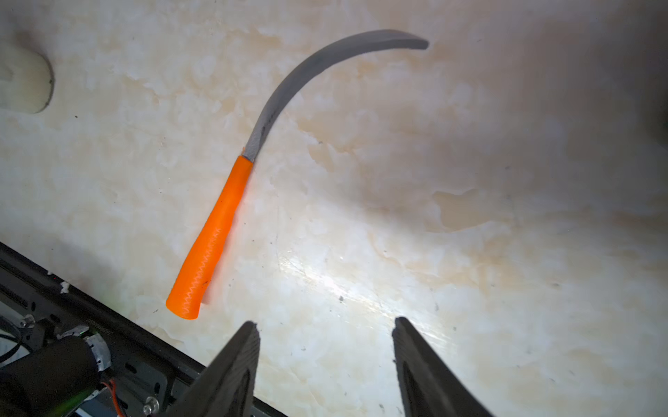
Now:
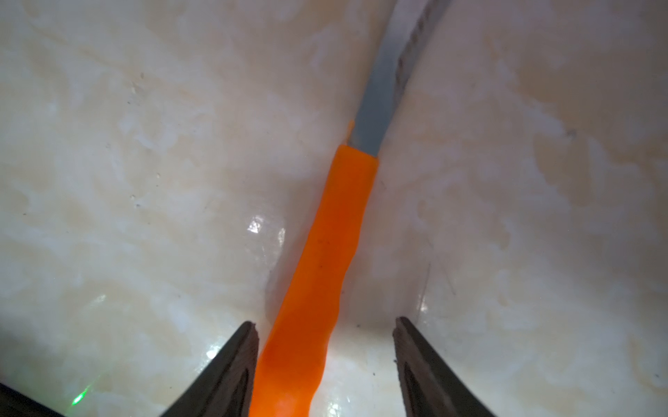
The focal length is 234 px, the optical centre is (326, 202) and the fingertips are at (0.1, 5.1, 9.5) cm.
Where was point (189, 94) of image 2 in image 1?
[182, 144]
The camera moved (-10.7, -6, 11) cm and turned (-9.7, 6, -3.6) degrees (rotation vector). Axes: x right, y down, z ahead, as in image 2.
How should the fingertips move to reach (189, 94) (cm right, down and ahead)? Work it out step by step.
Same point in image 1: (182, 144)
Lens distortion: small
Without the rotation = (182, 144) rotated by (9.7, -6, 3.6) degrees = (140, 82)
Shift in x = 140 − 189 = -49 px
Pixels from centre = 140 − 326 = -186 px
Depth = (focal length × move right − pixels from centre × move ahead) / shift = (234 × (-10.7) − (-186) × 11) / (-49) = (-2503.8 − (-2046)) / (-49) = -457.8 / (-49) = 9.3 cm
Right of the camera ≈ -5.5 cm
Down from the camera ≈ -4.0 cm
Offset = (right, down, depth) − fingertips = (-5.5, -4.0, 9.3) − (0.1, 5.1, 9.5) = (-5.6, -9.1, -0.2) cm
Between the fingers? no
